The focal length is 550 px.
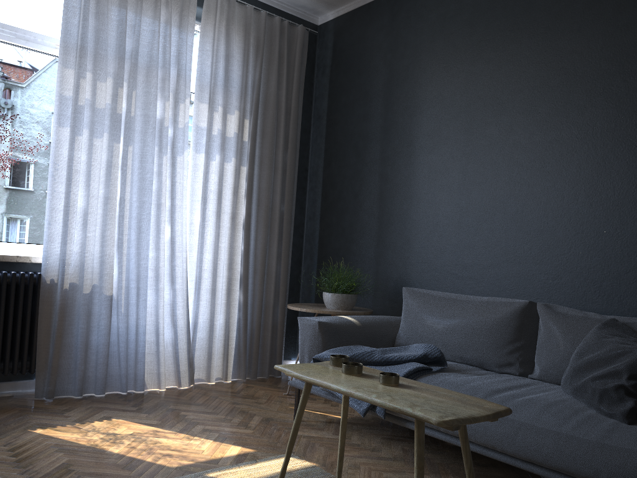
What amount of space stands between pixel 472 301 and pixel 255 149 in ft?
6.54

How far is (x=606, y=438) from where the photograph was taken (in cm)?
189

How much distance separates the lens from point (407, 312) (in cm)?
329

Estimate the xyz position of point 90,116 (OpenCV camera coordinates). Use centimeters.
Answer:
(-140, -81, 340)

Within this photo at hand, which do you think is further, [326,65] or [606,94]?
[326,65]

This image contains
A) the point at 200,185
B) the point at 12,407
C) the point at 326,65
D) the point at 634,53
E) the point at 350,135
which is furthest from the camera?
the point at 326,65

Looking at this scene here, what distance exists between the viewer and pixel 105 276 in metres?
3.43

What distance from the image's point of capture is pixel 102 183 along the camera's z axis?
3.46m

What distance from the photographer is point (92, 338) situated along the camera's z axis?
11.3 feet

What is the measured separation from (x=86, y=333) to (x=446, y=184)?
2445 mm

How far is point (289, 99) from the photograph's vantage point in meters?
4.37

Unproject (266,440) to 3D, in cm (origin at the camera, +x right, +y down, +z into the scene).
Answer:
(-26, 97, 278)

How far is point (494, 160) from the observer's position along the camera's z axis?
10.9 feet

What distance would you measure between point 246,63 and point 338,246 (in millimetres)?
1542

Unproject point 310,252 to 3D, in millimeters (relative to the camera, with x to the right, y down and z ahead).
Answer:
(-71, 38, 4632)

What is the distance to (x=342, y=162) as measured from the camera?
4.39m

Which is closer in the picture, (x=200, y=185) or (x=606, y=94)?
(x=606, y=94)

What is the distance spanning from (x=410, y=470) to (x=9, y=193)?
289 cm

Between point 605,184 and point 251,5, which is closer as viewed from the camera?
point 605,184

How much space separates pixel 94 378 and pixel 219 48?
93.6 inches

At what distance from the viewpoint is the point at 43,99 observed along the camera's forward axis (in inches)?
141

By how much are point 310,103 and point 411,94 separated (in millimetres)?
1124

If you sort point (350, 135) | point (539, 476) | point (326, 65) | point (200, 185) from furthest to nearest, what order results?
point (326, 65) → point (350, 135) → point (200, 185) → point (539, 476)
